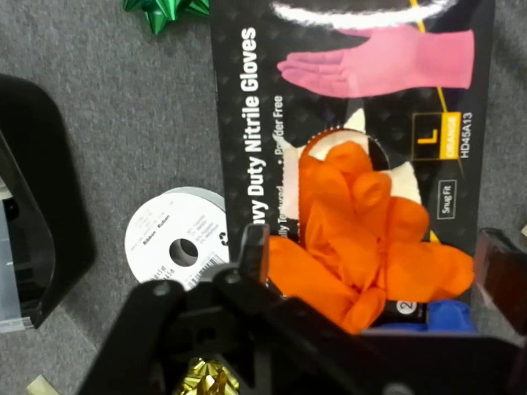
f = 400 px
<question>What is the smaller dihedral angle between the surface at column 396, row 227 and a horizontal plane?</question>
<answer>13 degrees</answer>
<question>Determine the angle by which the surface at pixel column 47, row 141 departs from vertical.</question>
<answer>5 degrees</answer>
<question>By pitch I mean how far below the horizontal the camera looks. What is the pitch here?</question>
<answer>71 degrees</answer>
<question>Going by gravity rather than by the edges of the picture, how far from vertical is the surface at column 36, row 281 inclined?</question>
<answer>49 degrees</answer>
